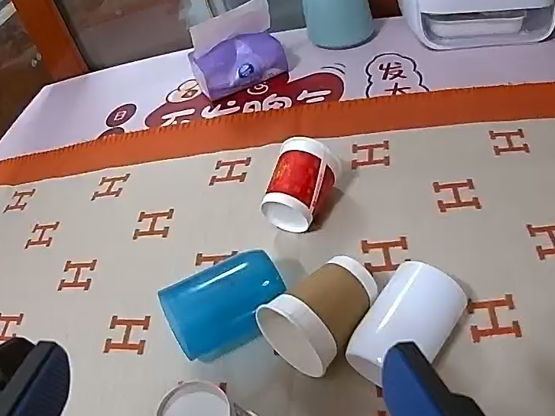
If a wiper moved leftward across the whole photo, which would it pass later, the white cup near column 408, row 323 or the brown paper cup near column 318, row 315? The brown paper cup.
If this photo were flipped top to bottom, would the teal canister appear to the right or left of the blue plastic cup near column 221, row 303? Right.
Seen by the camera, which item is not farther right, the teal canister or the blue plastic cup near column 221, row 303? The blue plastic cup.
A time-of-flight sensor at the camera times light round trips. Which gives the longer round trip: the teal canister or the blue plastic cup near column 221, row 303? The teal canister.
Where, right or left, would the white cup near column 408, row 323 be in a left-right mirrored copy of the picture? Left.
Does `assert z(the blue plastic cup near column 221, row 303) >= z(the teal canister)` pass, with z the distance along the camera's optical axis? No.
